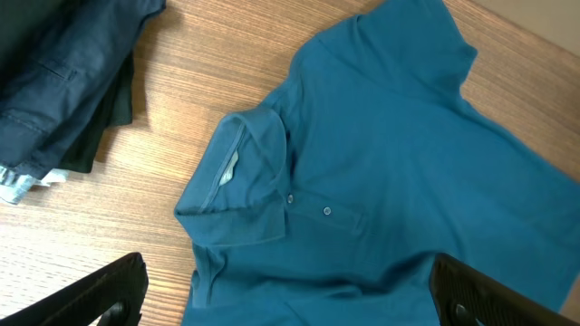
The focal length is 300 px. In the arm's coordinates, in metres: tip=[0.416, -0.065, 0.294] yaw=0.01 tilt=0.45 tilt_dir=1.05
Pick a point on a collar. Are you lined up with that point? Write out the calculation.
Collar: pixel (218, 225)
Going straight down, the gripper lands at: (234, 173)
Gap right in the picture ≈ -0.021 m
Gap up in the picture ≈ -0.069 m
Picture right, in the arm's axes = (cos(yaw), sin(yaw)) = (cos(0.01), sin(0.01)) = (1.000, 0.010)
Picture up, in the arm's axes = (-sin(yaw), cos(yaw)) = (-0.010, 1.000)
Move = gap right × picture right + gap up × picture up = -0.021 × (1.000, 0.010) + (-0.069) × (-0.010, 1.000) = (-0.020, -0.069) m
New position = tip + move = (0.416, -0.065) + (-0.020, -0.069) = (0.396, -0.134) m
Distance to move = √((-0.020)² + (-0.069)²) = 0.072 m
Lined up (within 0.02 m)? 0.072 ≥ 0.02, so no
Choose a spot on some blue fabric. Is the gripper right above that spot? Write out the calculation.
Blue fabric: pixel (415, 184)
Going straight down, the gripper lands at: (234, 173)
Gap right in the picture ≈ 0.279 m
Gap up in the picture ≈ -0.021 m
Picture right, in the arm's axes = (cos(yaw), sin(yaw)) = (cos(0.01), sin(0.01)) = (1.000, 0.010)
Picture up, in the arm's axes = (-sin(yaw), cos(yaw)) = (-0.010, 1.000)
Move = gap right × picture right + gap up × picture up = 0.279 × (1.000, 0.010) + (-0.021) × (-0.010, 1.000) = (0.279, -0.018) m
New position = tip + move = (0.416, -0.065) + (0.279, -0.018) = (0.695, -0.083) m
Distance to move = √(0.279² + (-0.018)²) = 0.280 m
Lined up (within 0.02 m)? 0.280 ≥ 0.02, so no
